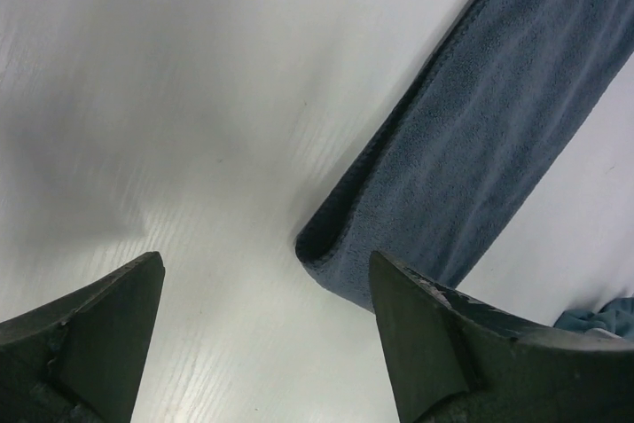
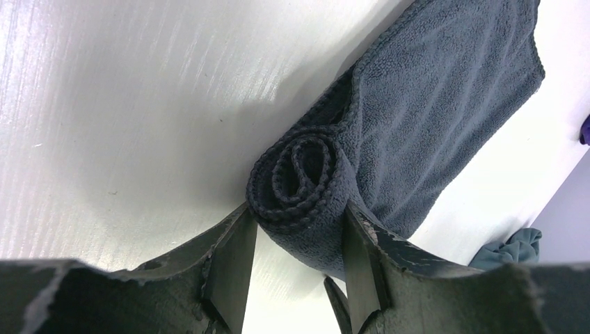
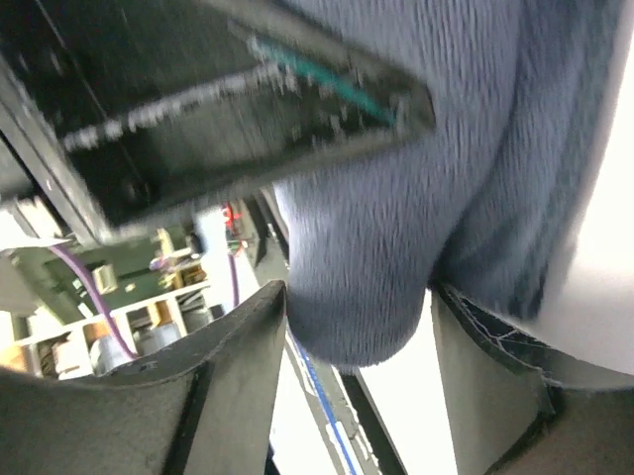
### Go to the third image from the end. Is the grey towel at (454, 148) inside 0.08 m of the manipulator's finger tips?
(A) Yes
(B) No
B

